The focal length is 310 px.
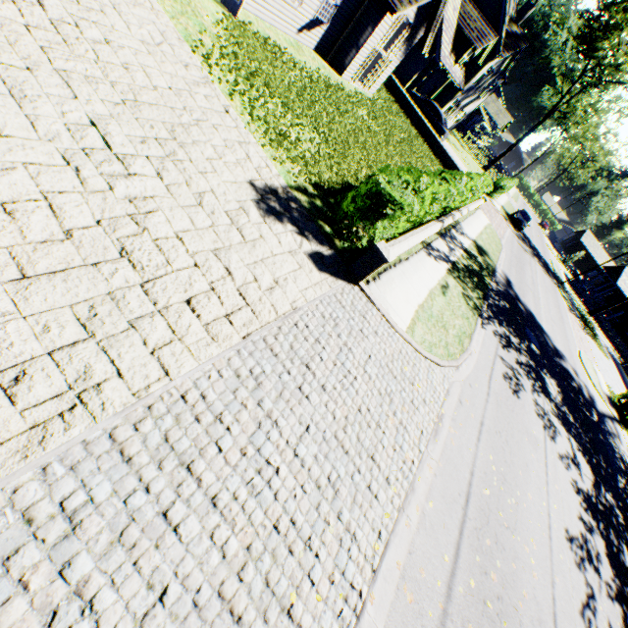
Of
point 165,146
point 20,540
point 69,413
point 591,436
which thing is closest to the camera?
point 20,540

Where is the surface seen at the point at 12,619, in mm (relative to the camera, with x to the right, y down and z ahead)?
(-1935, 1960, 2014)

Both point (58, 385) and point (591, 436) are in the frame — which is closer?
point (58, 385)

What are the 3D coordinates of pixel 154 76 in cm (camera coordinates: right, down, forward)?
(-293, -438, 578)

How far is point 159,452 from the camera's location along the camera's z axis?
2.98m

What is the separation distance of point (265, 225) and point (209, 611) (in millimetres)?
5197

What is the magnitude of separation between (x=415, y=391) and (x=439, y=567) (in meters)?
2.76

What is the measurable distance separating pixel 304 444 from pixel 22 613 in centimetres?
267

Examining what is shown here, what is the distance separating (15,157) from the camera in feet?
11.3

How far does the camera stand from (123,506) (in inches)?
103

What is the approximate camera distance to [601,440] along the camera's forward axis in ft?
47.0

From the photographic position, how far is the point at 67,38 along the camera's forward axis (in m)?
4.81

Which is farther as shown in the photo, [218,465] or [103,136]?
[103,136]

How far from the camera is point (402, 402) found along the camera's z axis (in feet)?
19.1

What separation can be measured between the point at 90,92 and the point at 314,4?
12253mm

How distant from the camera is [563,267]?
59188 millimetres

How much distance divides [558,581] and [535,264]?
31.4 metres

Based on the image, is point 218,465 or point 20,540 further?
point 218,465

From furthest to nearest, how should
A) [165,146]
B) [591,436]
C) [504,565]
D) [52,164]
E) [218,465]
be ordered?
[591,436]
[504,565]
[165,146]
[52,164]
[218,465]

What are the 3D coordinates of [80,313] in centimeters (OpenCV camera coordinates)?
(-233, 0, 314)

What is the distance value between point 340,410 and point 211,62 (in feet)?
27.6

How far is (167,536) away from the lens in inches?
106

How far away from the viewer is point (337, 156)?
972 cm
